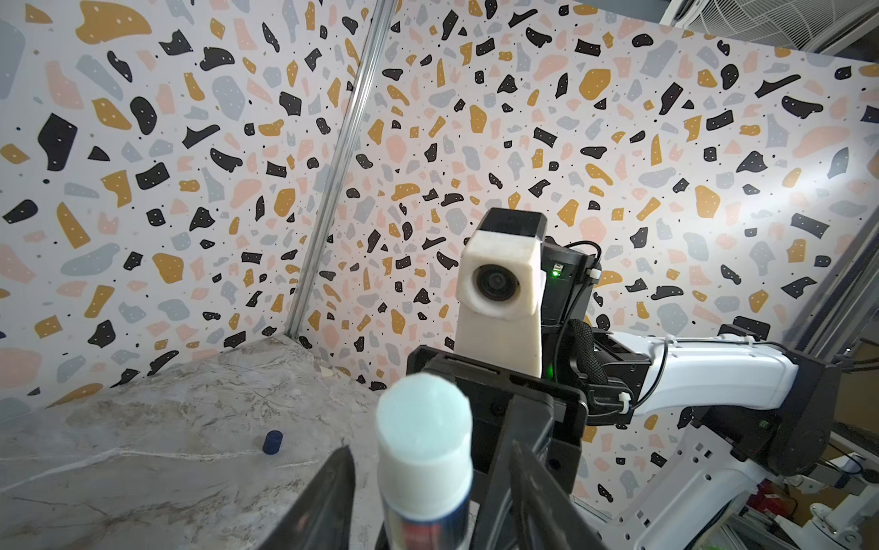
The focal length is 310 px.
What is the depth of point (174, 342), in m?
0.585
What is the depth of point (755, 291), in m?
0.593
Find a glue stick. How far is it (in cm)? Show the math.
Pixel: (422, 415)
Edges: (378, 462), (471, 461)
Size in the image = sqrt((471 - 378)^2 + (462 - 461)^2) = 93 px
Real size ≈ 2.2 cm
Distance from the camera = focal length * real size / size in the image = 310 * 2.2 / 93 = 7.3 cm
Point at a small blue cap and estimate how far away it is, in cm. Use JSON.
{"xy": [273, 438], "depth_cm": 50.3}
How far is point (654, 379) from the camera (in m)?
0.267
